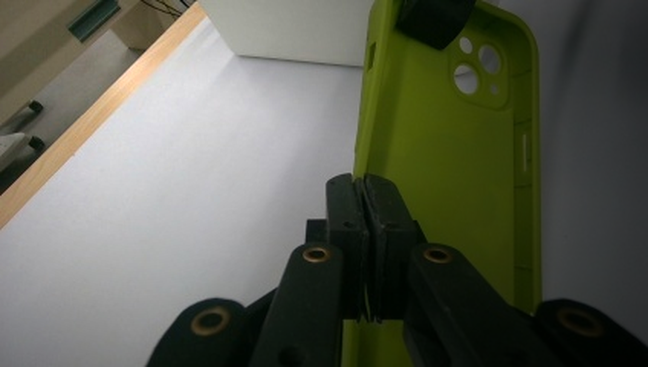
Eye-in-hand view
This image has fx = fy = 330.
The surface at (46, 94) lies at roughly 182.2 cm from the camera.
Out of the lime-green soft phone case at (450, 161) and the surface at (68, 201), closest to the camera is the lime-green soft phone case at (450, 161).
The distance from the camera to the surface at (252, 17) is 30.3 cm.
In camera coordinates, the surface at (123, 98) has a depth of 43.8 cm.
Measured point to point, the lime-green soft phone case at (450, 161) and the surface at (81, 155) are 38.1 cm apart.
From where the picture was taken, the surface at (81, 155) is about 35.8 cm away.
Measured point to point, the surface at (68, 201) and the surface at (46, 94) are 204.0 cm apart.
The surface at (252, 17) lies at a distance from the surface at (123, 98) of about 24.7 cm.
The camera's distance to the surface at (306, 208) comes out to 24.4 cm.
